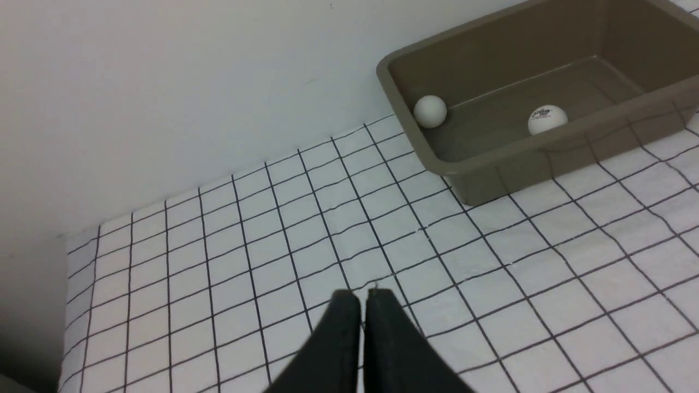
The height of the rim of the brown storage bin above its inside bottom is 88 millimeters.
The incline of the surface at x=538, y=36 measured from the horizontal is 85°.
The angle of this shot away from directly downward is 46°.
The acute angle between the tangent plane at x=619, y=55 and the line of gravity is 9°.
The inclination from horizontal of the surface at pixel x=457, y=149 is 1°.
